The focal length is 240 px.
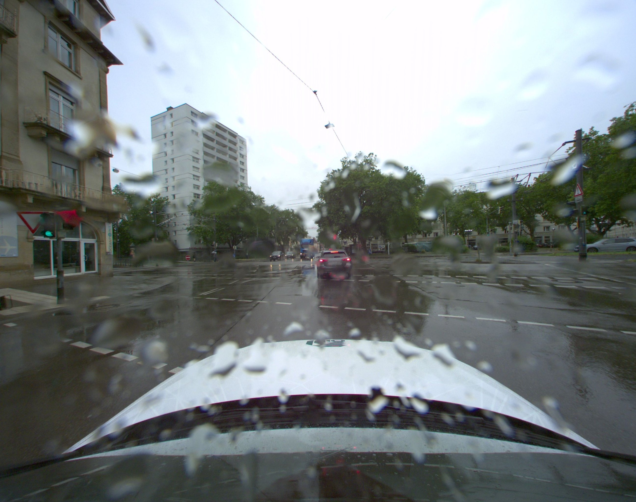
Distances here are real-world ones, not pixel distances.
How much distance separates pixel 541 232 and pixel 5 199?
10622 cm

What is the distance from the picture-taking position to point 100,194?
1615 cm

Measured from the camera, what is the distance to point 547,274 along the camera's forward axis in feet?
34.0

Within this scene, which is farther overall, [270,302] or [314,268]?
[314,268]

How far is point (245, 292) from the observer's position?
8.79 metres

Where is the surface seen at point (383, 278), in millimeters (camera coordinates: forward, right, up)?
(11105, 2861, -1309)

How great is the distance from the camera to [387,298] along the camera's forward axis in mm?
6955

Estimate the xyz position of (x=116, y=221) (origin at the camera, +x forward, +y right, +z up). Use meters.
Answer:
(16.69, -14.41, 1.95)

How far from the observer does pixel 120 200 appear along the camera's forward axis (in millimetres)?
16971

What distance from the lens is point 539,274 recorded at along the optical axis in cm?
1018

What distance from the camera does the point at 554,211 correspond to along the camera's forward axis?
174ft

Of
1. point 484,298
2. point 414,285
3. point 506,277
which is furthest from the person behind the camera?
point 506,277

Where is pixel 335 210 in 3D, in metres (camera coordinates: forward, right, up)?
(42.34, 2.27, 6.88)

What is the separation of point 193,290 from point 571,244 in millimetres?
51705

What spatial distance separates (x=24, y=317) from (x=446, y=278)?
45.3ft

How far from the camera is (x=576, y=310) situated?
529 centimetres

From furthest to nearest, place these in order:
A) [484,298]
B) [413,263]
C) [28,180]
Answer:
[413,263] → [28,180] → [484,298]

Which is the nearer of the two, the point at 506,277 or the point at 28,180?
the point at 506,277

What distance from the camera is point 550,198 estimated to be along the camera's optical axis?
52.7 meters

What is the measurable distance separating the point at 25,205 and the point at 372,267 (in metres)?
18.8

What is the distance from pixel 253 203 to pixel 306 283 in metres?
60.1

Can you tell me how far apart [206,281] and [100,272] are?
15274 millimetres

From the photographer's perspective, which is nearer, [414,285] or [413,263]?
[414,285]
